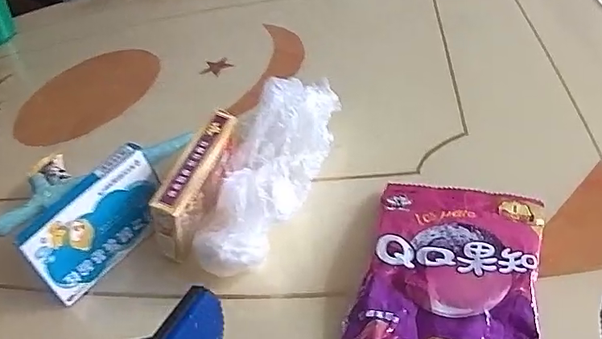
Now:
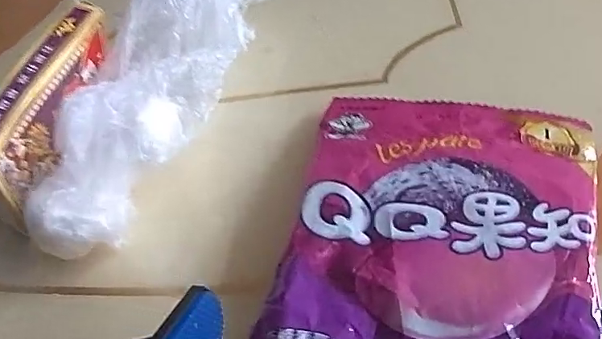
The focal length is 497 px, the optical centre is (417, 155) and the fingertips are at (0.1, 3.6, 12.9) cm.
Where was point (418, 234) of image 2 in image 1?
[439, 263]
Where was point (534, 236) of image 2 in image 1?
[501, 265]
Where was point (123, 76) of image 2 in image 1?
[257, 164]
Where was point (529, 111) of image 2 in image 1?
[505, 194]
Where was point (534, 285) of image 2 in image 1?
[500, 290]
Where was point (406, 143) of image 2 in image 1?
[432, 214]
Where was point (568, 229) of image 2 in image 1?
[520, 262]
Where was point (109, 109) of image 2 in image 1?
[257, 187]
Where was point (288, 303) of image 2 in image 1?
[371, 297]
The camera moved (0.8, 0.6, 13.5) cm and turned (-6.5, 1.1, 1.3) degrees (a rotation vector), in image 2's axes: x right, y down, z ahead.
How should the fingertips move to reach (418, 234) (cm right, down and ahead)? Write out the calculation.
Same point in image 1: (439, 263)
Lens distortion: too large to triangulate
Estimated depth ≈ 14.9 cm
Right of the camera = (x - centre x) × depth / focal length = (418 - 417) × 14.9 / 497 = 0.0 cm
Down from the camera = (y - centre y) × depth / focal length = (234 - 155) × 14.9 / 497 = 2.4 cm
Offset = (right, down, depth) - fingertips = (0.0, 2.4, 14.9) - (0.1, 3.6, 12.9) = (-0.1, -1.2, 2.0) cm
Is that point where the fingertips would close? no
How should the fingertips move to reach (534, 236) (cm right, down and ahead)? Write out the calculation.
Same point in image 1: (501, 265)
Lens distortion: small
With the camera's turn undone = (501, 265) rotated by (6.5, -1.1, -1.3) degrees = (492, 205)
Shift in x = 492 - 534 = -42 px
Pixels from centre = 492 - 417 = 75 px
Depth = (focal length × move right - pixels from centre × move ahead) / shift = (497 × 0.8 - 75 × 13.5) / (-42) = (397.6 - 1012.5) / (-42) = -614.9 / (-42) = 14.6 cm
Right of the camera = (x - centre x) × depth / focal length = (534 - 417) × 14.6 / 497 = 3.4 cm
Down from the camera = (y - centre y) × depth / focal length = (236 - 155) × 14.6 / 497 = 2.4 cm
Offset = (right, down, depth) - fingertips = (3.4, 2.4, 14.6) - (0.1, 3.6, 12.9) = (3.3, -1.2, 1.7) cm
Is that point where the fingertips would close? no
